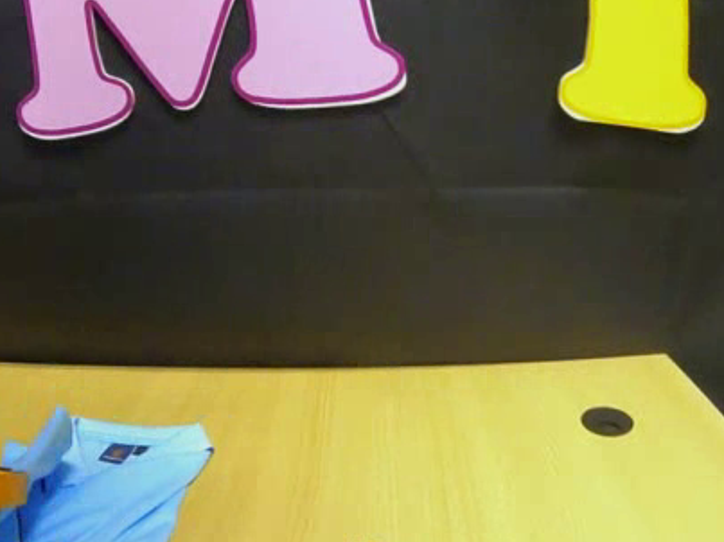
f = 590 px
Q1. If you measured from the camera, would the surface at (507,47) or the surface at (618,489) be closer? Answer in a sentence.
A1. Between the surface at (507,47) and the surface at (618,489), the one that comes first in depth is the surface at (618,489).

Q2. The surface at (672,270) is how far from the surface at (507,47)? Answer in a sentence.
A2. The actual distance between the surface at (507,47) and the surface at (672,270) is close to 33.2 cm.

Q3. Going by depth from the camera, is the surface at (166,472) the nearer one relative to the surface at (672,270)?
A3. yes

